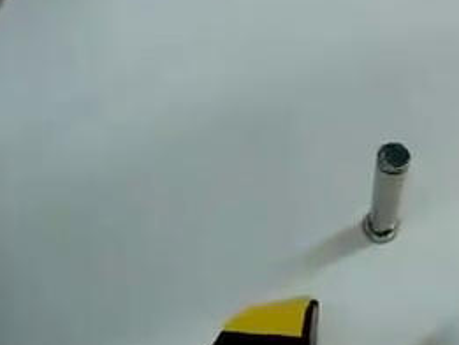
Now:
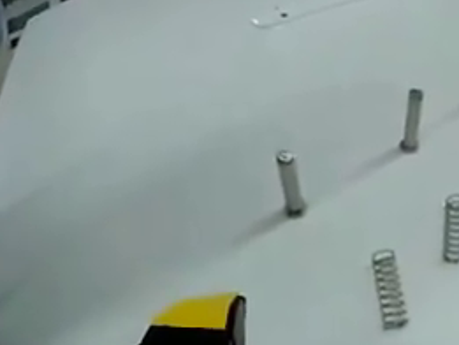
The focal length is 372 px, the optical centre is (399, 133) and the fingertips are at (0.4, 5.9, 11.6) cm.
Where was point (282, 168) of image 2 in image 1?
[384, 175]
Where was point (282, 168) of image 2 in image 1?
[384, 175]
